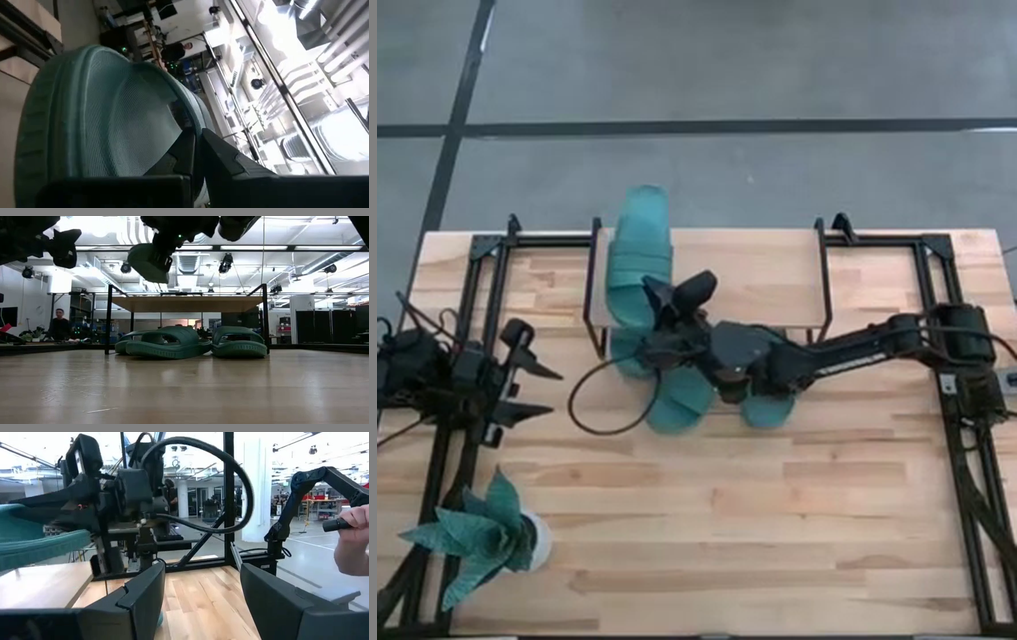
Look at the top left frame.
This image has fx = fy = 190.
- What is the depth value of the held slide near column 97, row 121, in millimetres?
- approximately 106 millimetres
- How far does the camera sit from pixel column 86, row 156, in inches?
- approximately 3.1 inches
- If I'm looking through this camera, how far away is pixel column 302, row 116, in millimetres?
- approximately 2422 millimetres
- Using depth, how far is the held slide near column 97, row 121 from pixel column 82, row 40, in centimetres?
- approximately 292.4 centimetres
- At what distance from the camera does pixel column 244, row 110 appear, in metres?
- approximately 4.901 metres
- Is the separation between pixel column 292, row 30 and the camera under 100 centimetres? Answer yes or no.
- no
